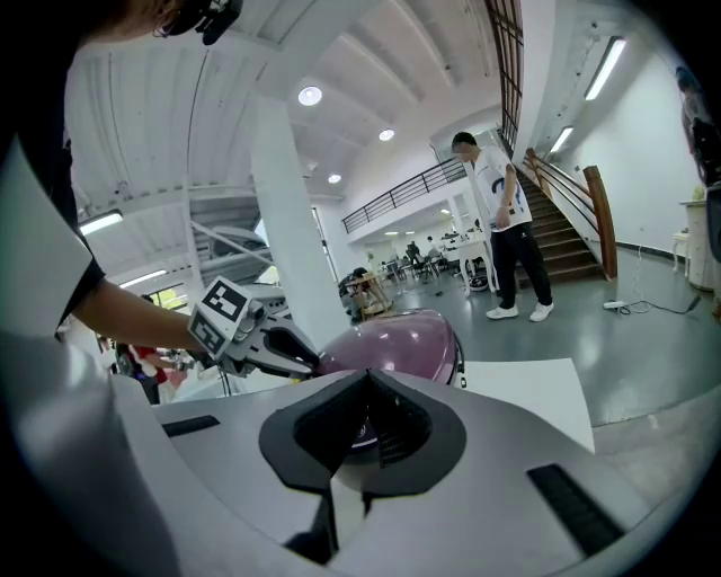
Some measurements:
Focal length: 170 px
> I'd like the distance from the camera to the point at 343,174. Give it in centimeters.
664.9 centimeters
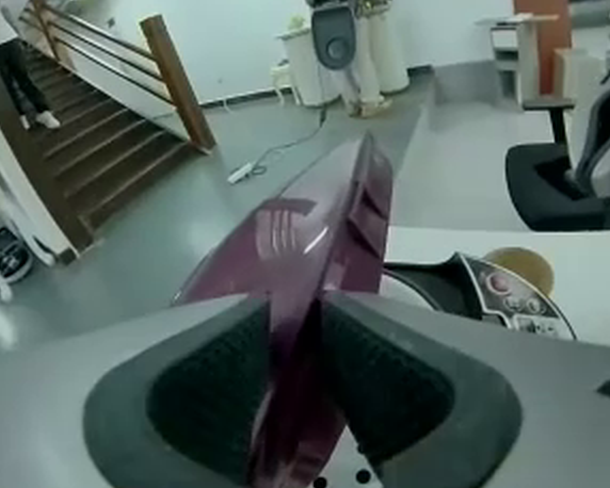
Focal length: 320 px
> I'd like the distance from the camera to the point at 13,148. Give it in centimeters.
143.5 centimeters
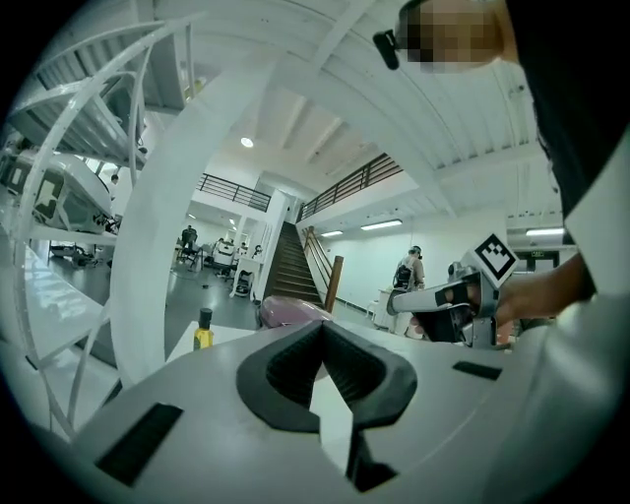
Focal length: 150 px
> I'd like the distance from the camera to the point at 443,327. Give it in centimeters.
17.0 centimeters
